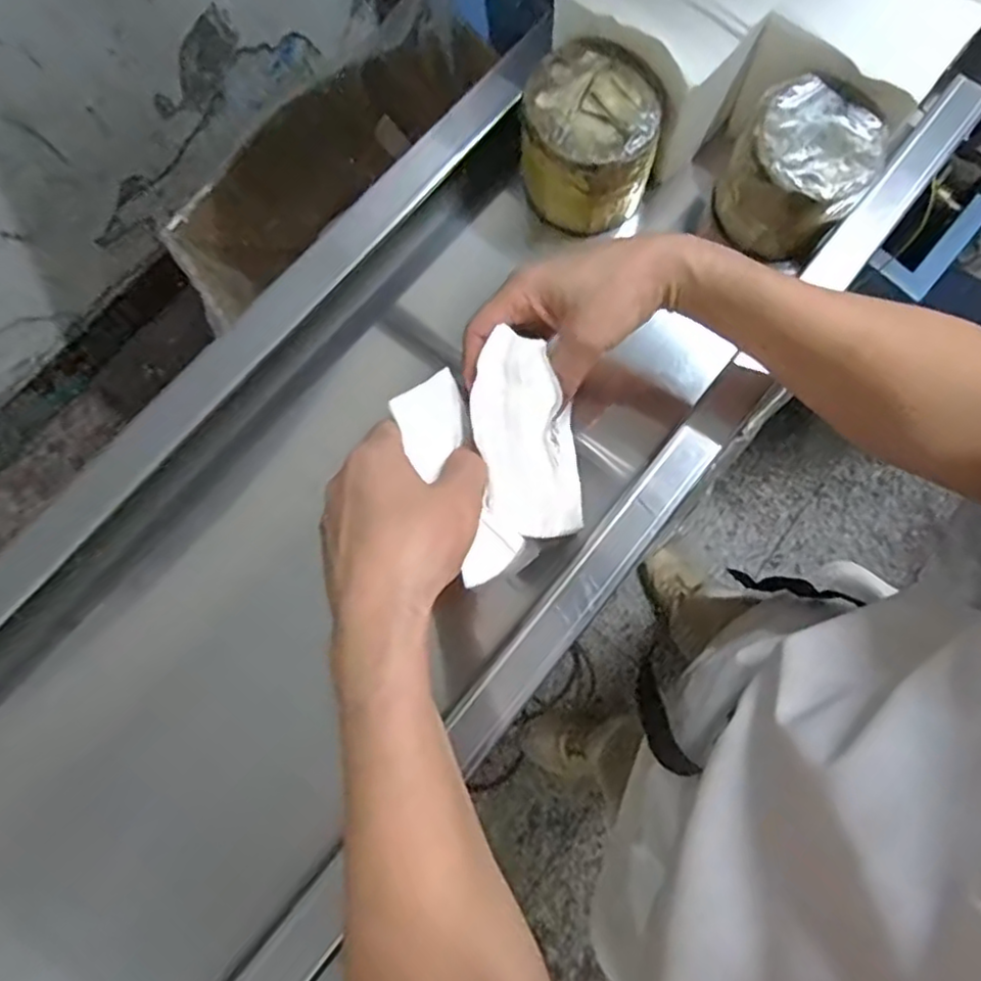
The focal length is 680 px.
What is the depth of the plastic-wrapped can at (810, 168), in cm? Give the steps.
Endpoints: (847, 85), (747, 255)
True size ~ 14.3 cm
Size in pixels = sqrt((847 - 747)**2 + (255 - 85)**2) = 197 px
Depth = focal length * true size / size in pixels = 680 * 14.3 / 197 = 49.4 cm
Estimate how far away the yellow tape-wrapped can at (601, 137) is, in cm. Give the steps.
Endpoints: (591, 39), (591, 237)
True size ~ 14.4 cm
Size in pixels = 237 - 39 = 198 px
Depth = focal length * true size / size in pixels = 680 * 14.4 / 198 = 49.5 cm
